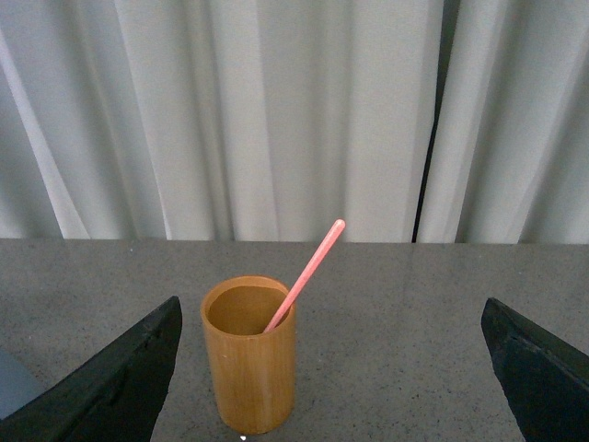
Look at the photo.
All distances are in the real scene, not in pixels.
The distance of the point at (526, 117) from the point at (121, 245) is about 68 cm.
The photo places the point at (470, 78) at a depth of 50 cm.
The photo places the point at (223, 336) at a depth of 28 cm.
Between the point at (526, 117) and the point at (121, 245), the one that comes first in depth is the point at (526, 117).
